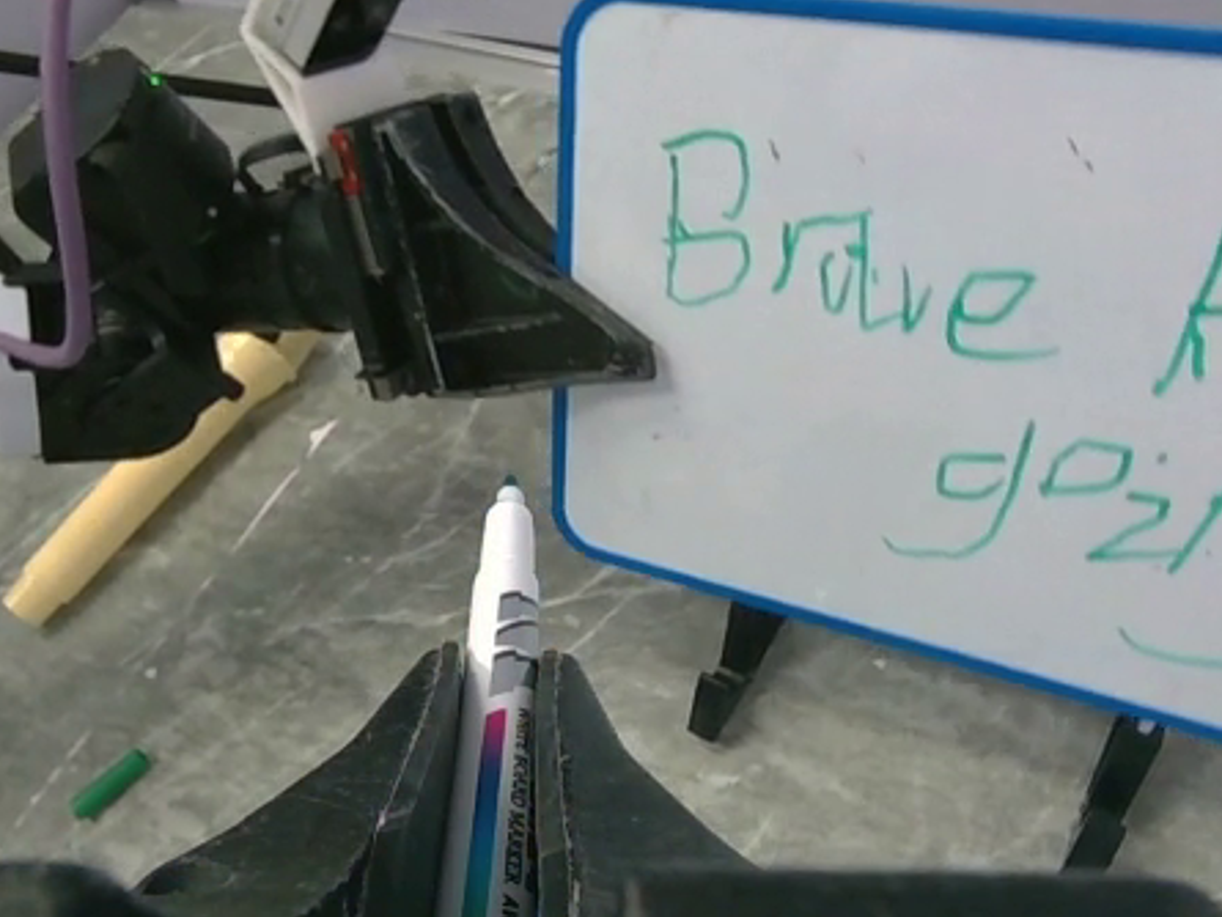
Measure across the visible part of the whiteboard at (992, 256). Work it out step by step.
Physical size: about 20.8 cm
Edges: (958, 660), (1013, 17)
Apparent size = sqrt((1013 - 958)^2 + (660 - 17)^2) = 645 px
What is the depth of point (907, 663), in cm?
46.0
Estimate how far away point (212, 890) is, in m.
0.071
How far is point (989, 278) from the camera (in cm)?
31.4
